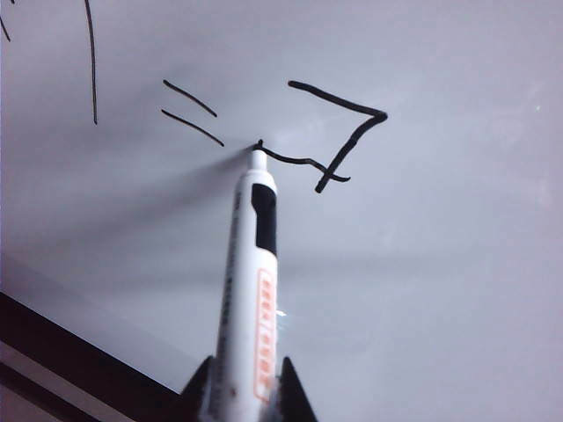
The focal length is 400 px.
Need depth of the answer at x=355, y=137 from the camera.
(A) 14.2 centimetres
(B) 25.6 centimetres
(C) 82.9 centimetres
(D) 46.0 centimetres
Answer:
(A)
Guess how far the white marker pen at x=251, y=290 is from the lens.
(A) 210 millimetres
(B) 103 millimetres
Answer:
(B)
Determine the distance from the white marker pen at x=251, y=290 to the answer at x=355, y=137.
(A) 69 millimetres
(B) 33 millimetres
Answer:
(A)
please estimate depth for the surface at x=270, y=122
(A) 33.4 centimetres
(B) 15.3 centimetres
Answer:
(B)
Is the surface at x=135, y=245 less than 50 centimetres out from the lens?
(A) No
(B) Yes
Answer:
(B)
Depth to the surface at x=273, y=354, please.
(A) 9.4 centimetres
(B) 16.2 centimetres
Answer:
(A)
